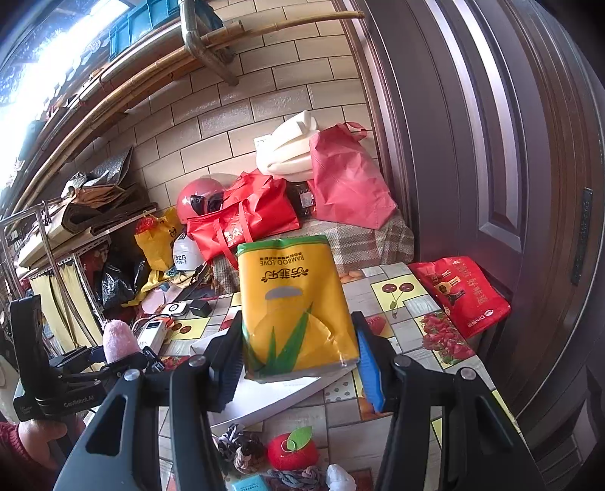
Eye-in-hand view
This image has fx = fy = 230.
### Do you know how wide the yellow tissue pack at pixel (295, 306) is?
4.8 centimetres

